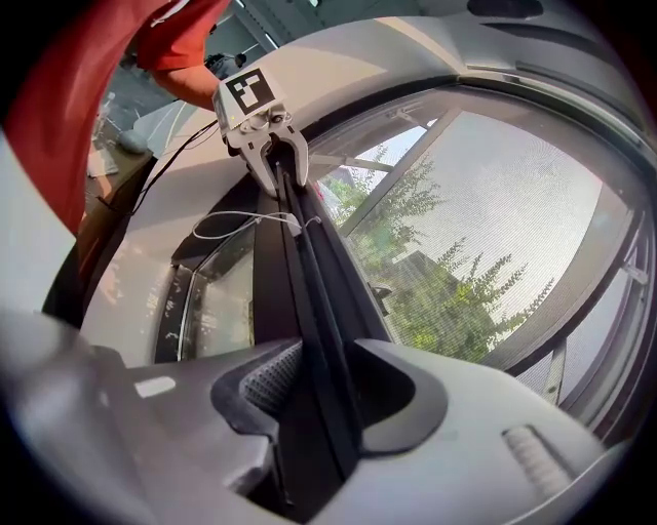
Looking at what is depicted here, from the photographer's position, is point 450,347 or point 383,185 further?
point 383,185

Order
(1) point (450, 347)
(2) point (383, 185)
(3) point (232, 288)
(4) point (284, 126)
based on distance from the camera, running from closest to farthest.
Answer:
1. (4) point (284, 126)
2. (1) point (450, 347)
3. (2) point (383, 185)
4. (3) point (232, 288)

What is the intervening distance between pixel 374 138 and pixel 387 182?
0.167 meters

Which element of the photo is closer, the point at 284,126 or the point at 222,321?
the point at 284,126

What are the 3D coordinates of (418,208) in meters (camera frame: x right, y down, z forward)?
(0.298, -0.176, 0.457)

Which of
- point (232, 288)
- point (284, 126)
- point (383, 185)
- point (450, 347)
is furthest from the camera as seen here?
point (232, 288)

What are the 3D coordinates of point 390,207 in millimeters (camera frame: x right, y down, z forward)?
(235, -204, 542)

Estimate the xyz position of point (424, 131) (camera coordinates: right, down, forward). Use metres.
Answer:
(0.357, -0.482, 0.420)

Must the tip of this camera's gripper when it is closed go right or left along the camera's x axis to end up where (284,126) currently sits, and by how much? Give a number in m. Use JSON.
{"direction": "left", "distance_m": 0.057}

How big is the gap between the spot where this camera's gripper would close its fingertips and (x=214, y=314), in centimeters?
75.0

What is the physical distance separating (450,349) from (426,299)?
0.492 feet

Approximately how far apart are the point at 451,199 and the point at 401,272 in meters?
0.273

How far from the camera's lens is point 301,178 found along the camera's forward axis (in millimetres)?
214

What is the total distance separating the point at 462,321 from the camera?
0.314 metres

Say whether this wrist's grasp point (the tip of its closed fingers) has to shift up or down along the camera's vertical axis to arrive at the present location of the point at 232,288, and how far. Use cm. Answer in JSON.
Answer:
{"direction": "down", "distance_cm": 7.1}

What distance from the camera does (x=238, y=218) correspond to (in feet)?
1.599

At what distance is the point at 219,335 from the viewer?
1.920ft

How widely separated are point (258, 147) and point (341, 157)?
34.6 cm

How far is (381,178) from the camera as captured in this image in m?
0.548

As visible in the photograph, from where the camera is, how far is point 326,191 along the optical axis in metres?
0.538

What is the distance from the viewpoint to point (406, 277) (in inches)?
17.89

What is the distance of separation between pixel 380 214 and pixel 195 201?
25.76 inches

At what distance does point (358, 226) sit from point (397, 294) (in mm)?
327

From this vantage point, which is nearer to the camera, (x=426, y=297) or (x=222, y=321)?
(x=426, y=297)

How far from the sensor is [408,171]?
1.644 feet

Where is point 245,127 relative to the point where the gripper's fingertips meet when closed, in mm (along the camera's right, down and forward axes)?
(-107, -242, 57)

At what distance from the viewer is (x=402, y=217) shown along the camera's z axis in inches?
19.54
